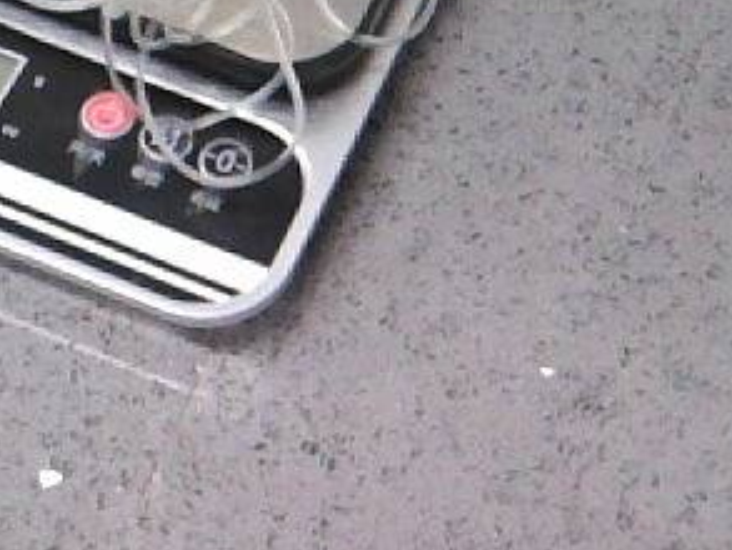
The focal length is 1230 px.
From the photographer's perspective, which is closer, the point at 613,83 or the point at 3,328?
the point at 3,328

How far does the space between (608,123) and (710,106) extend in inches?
1.08

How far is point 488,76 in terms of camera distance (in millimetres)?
317

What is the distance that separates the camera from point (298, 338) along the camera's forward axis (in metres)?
0.28

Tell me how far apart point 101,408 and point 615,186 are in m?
0.14

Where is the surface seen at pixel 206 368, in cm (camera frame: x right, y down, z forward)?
(-3.6, 2.1, 27.2)

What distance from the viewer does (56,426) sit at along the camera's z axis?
26.3 centimetres

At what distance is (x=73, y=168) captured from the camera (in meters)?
0.27

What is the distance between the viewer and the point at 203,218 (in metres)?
0.27

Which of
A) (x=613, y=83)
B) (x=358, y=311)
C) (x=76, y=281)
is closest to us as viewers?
(x=76, y=281)

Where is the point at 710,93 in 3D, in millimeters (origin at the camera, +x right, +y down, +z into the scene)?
(87, -46, 322)

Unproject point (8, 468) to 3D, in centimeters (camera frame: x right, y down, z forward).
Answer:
(-7.6, 4.1, 25.7)

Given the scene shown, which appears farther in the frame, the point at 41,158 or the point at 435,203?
the point at 435,203

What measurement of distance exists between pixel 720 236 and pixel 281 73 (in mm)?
113

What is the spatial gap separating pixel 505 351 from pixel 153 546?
0.09 meters

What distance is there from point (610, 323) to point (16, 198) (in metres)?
0.14

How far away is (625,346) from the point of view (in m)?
0.28

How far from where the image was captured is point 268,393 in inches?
10.65

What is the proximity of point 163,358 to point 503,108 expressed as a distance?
10.8cm

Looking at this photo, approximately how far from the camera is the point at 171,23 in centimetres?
27.3

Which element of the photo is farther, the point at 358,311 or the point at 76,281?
the point at 358,311

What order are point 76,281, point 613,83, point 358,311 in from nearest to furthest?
point 76,281, point 358,311, point 613,83

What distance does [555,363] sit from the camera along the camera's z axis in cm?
28.1
